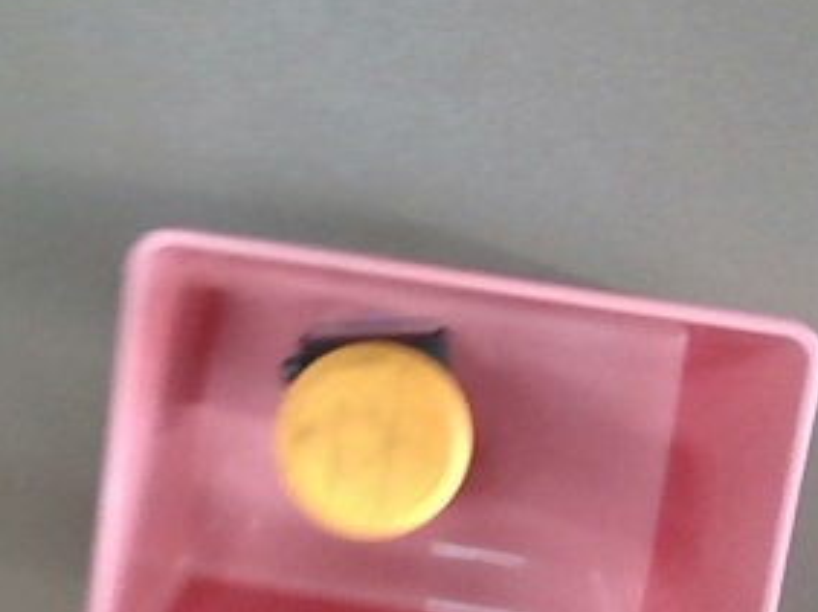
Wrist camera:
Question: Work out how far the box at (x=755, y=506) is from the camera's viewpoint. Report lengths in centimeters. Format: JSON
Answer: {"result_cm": 24.9}

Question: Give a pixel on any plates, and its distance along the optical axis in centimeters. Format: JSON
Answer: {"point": null, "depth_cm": null}

